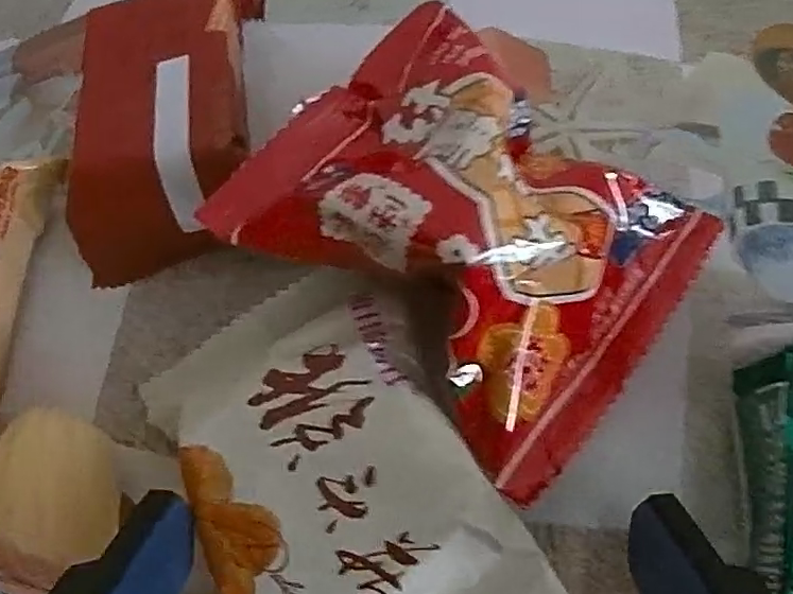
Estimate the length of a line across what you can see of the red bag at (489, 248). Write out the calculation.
True span ≈ 8.2 cm
Opposite edges: (320, 96), (628, 373)
Span in pixels = sqrt((628 - 320)^2 + (373 - 96)^2) = 414 px
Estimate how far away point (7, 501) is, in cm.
10.3
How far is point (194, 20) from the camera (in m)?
0.147
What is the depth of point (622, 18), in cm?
16.8
